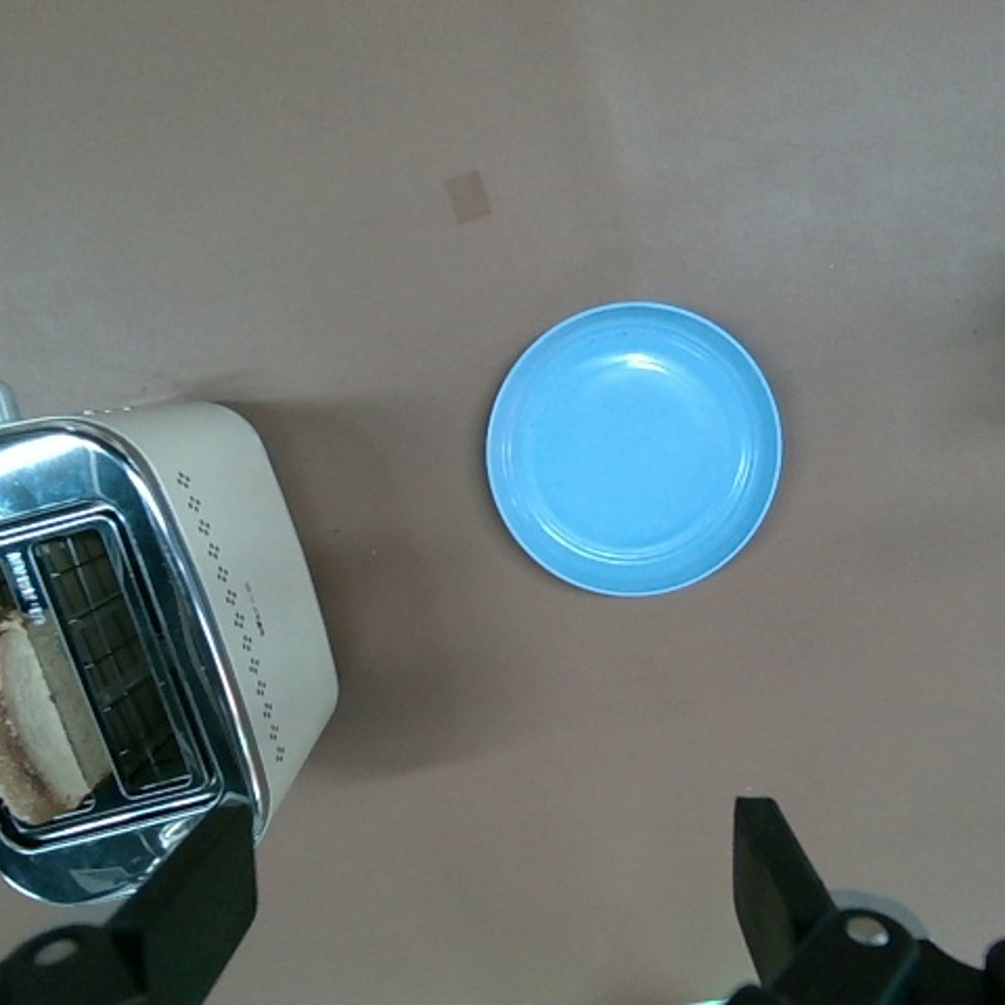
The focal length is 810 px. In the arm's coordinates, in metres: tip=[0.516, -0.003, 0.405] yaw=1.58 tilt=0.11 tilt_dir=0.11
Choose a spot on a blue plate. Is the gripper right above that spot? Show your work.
Blue plate: at (635, 428)
Going straight down, the gripper lands at: (529, 487)
Offset right in the image: about 0.073 m
Offset up in the image: about 0.039 m
Image right, in the arm's axes = (cos(yaw), sin(yaw)) = (cos(1.58), sin(1.58)) = (-0.009, 1.000)
Image up, in the arm's axes = (-sin(yaw), cos(yaw)) = (-1.000, -0.009)
Move = offset right * image right + offset up * image up = 0.073 * (-0.009, 1.000) + 0.039 * (-1.000, -0.009) = (-0.040, 0.073) m
New position = tip + move = (0.516, -0.003) + (-0.040, 0.073) = (0.476, 0.070) m
Distance to move = sqrt((-0.040)^2 + 0.073^2) = 0.083 m
Lined up (within 0.02 m)? 0.083 >= 0.02, so no
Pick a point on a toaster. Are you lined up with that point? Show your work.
Toaster: at (132, 528)
Going straight down, the gripper lands at: (529, 487)
Offset right in the image: about -0.189 m
Offset up in the image: about 0.012 m, after correcting for the viewing angle (in raw pixels, the point is below the landing spot)
Image right, in the arm's axes = (cos(yaw), sin(yaw)) = (cos(1.58), sin(1.58)) = (-0.009, 1.000)
Image up, in the arm's axes = (-sin(yaw), cos(yaw)) = (-1.000, -0.009)
Move = offset right * image right + offset up * image up = -0.189 * (-0.009, 1.000) + 0.012 * (-1.000, -0.009) = (-0.010, -0.189) m
New position = tip + move = (0.516, -0.003) + (-0.010, -0.189) = (0.506, -0.192) m
Distance to move = sqrt((-0.010)^2 + (-0.189)^2) = 0.189 m
Lined up (within 0.02 m)? 0.189 >= 0.02, so no
